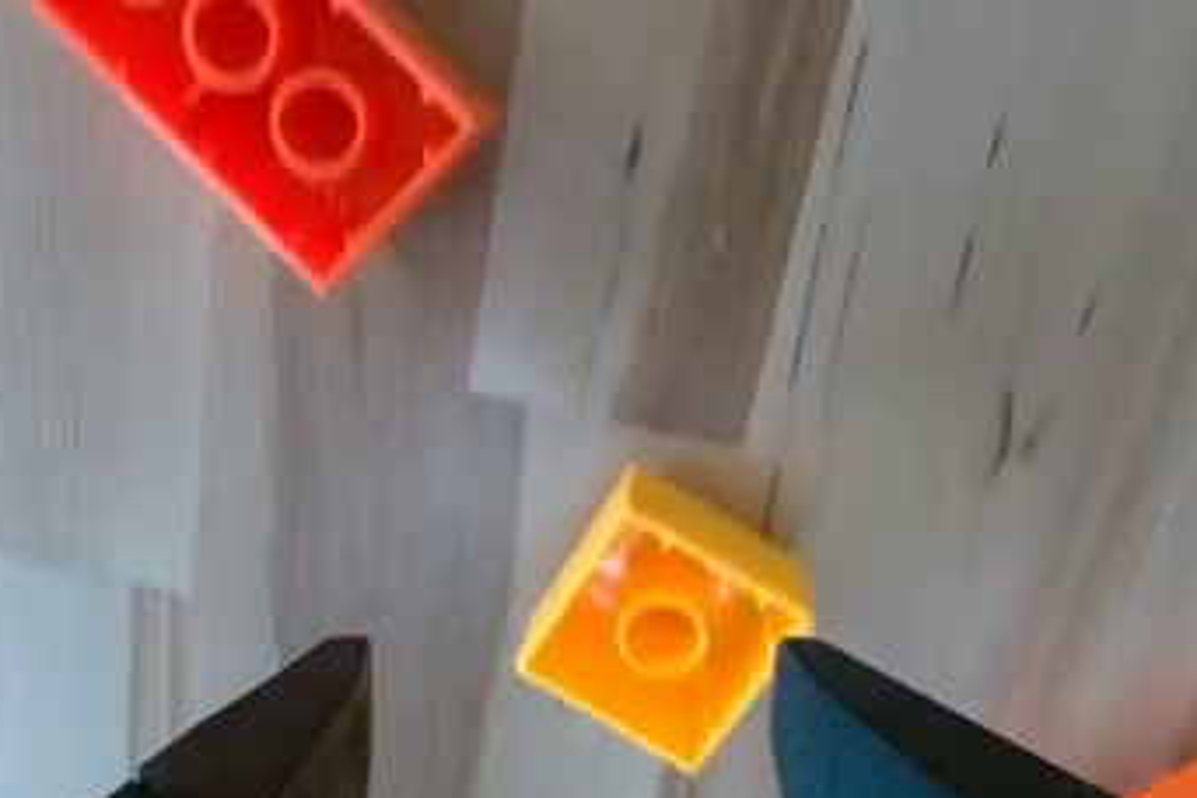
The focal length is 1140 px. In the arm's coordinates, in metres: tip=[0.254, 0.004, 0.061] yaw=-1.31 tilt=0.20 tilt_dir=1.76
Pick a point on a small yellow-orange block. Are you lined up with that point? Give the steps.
Small yellow-orange block: at (663, 617)
Going straight down, the gripper lands at: (641, 498)
Offset right in the picture ≈ 0.004 m
Offset up in the picture ≈ -0.018 m
Picture right, in the arm's axes = (cos(yaw), sin(yaw)) = (cos(-1.31), sin(-1.31)) = (0.258, -0.966)
Picture up, in the arm's axes = (-sin(yaw), cos(yaw)) = (0.966, 0.258)
Move = offset right × picture right + offset up × picture up = 0.004 × (0.258, -0.966) + (-0.018) × (0.966, 0.258) = (-0.016, -0.009) m
Goal = tip + move = (0.254, 0.004) + (-0.016, -0.009) = (0.238, -0.005) m
Distance to move = √((-0.016)² + (-0.009)²) = 0.018 m
Lined up (within 0.02 m)? 0.018 < 0.02, so yes
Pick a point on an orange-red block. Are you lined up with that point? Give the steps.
Orange-red block: at (246, 64)
Going straight down, the gripper lands at: (641, 498)
Offset right in the picture ≈ -0.055 m
Offset up in the picture ≈ 0.059 m
Picture right, in the arm's axes = (cos(yaw), sin(yaw)) = (cos(-1.31), sin(-1.31)) = (0.258, -0.966)
Picture up, in the arm's axes = (-sin(yaw), cos(yaw)) = (0.966, 0.258)
Move = offset right × picture right + offset up × picture up = -0.055 × (0.258, -0.966) + 0.059 × (0.966, 0.258) = (0.043, 0.068) m
Goal = tip + move = (0.254, 0.004) + (0.043, 0.068) = (0.297, 0.072) m
Distance to move = √(0.043² + 0.068²) = 0.080 m
Lined up (within 0.02 m)? 0.080 ≥ 0.02, so no
